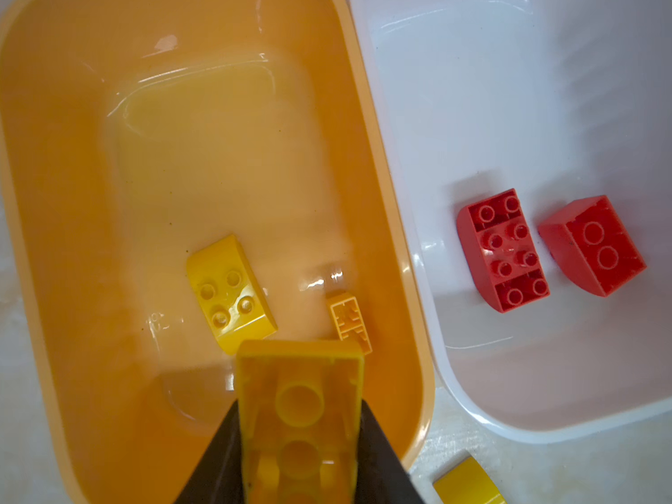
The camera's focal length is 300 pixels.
[request] The direction from the white tub at pixel (x=548, y=97) to the studded red brick at pixel (x=502, y=251) in the image: down or up?
[A] down
[B] up
[reply] A
[request] Is the yellow-orange tub at pixel (x=14, y=221) positioned on the right or on the left of the held yellow brick at pixel (x=299, y=369), as seen in the image?
[A] left
[B] right
[reply] A
[request] If the studded red brick at pixel (x=502, y=251) stays put, which way does the rounded yellow brick at pixel (x=231, y=293) go to reach it, right or left?
[A] left
[B] right
[reply] B
[request] Relative to the photo, should the rounded yellow brick at pixel (x=231, y=293) be pushed down or up so it arrives at the white tub at pixel (x=548, y=97)?
[A] up
[B] down
[reply] A
[request] So if the white tub at pixel (x=548, y=97) were to go to where the held yellow brick at pixel (x=299, y=369) is, what's that move in the camera's left/right, up/down and forward/back?
[A] 0.168 meters to the right, 0.121 meters down and 0.127 meters back
[B] 0.168 meters to the right, 0.121 meters up and 0.127 meters back
[C] 0.168 meters to the left, 0.121 meters down and 0.127 meters back
[D] 0.168 meters to the left, 0.121 meters up and 0.127 meters back
[reply] C
[request] Vertically in the image, from the held yellow brick at pixel (x=299, y=369) to the yellow-orange tub at pixel (x=14, y=221): up or down?
[A] up
[B] down
[reply] A
